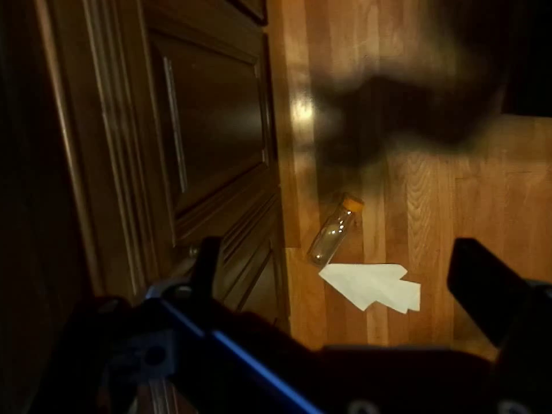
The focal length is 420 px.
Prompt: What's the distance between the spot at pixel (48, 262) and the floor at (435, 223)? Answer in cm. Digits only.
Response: 91.3

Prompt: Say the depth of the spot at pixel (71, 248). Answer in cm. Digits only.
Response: 26.6

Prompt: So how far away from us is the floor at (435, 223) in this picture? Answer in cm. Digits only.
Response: 101.0

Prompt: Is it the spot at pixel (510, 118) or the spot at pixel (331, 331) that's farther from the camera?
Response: spot at pixel (331, 331)

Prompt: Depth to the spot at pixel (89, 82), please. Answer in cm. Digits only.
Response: 28.4

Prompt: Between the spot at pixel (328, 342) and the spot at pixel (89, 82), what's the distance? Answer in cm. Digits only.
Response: 100.1

